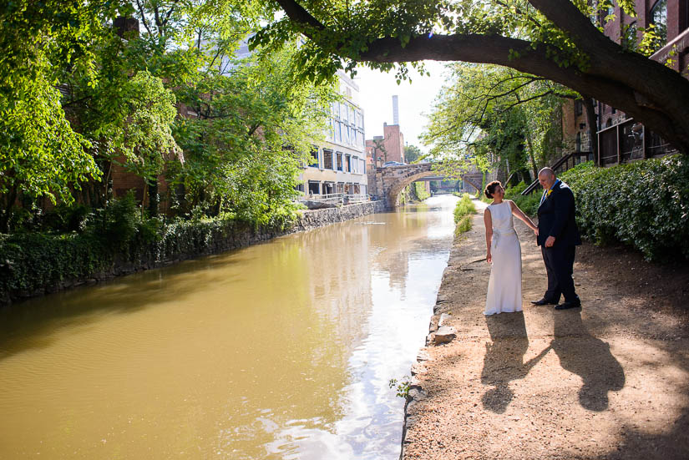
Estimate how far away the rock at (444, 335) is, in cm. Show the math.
Edge pixels: (433, 335), (456, 335)
Physical size ≈ 25.5 cm
Apparent size = 456 - 433 = 23 px
Focal length ≈ 480 px
Depth = focal length · physical size / apparent size = 480 · 25.5 / 23 = 532.2 cm
